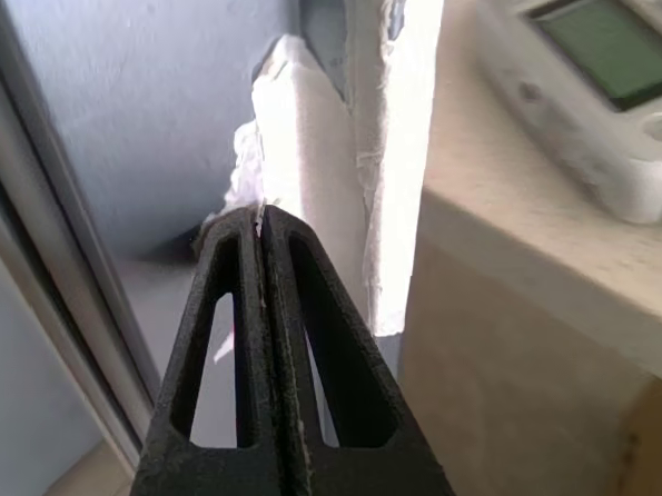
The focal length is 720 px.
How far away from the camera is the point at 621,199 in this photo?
35.7 centimetres

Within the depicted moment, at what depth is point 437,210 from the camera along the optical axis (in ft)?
1.289

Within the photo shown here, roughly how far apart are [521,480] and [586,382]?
0.208 meters

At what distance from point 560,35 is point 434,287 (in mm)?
999

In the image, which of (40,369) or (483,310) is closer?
(40,369)

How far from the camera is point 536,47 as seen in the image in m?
0.391

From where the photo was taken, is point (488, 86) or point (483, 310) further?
point (483, 310)

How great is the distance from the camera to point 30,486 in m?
1.071

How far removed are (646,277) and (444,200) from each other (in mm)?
96

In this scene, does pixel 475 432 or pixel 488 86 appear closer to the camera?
pixel 488 86

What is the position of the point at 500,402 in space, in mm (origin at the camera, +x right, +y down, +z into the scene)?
(263, 249, 1235)

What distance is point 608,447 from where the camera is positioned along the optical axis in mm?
1187

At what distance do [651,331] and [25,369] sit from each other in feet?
2.637

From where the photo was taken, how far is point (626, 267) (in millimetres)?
358

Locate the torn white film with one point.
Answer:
(336,128)

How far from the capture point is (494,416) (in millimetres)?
1219

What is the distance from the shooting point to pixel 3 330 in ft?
2.801

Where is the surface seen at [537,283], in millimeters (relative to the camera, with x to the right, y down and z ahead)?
(98, 17, 379)
